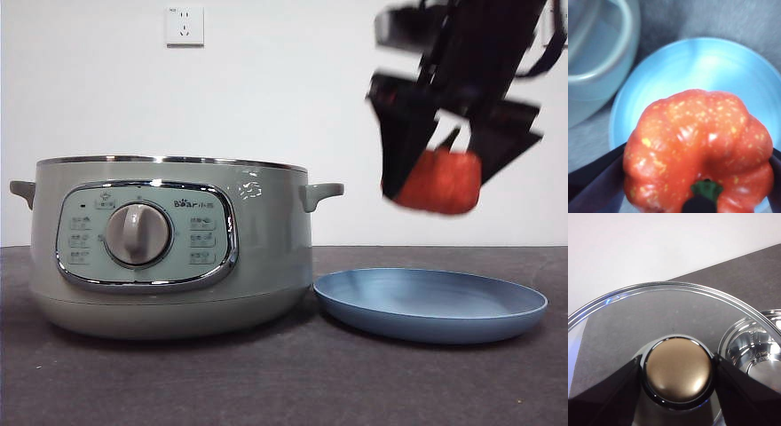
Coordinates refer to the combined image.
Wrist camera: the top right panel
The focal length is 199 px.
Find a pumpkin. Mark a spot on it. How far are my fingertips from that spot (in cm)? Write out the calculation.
Where the fingertips would meet: at (695, 144), depth: about 13.4 cm
Pumpkin: at (698, 151), depth: about 8.7 cm
Ahead = object depth - fingertip depth = 8.7 - 13.4 = -4.7 cm
Right of the fingertips: about 0.1 cm
Down from the fingertips: about -0.6 cm
Straight-line distance = sqrt(ahead^2 + right^2 + down^2) = sqrt((-4.7)^2 + 0.1^2 + (-0.6)^2) = 4.7 cm
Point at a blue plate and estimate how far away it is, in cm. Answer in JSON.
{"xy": [754, 75], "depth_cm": 23.5}
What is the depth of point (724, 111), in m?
0.093
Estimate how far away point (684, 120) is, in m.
0.089
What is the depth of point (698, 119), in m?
0.089
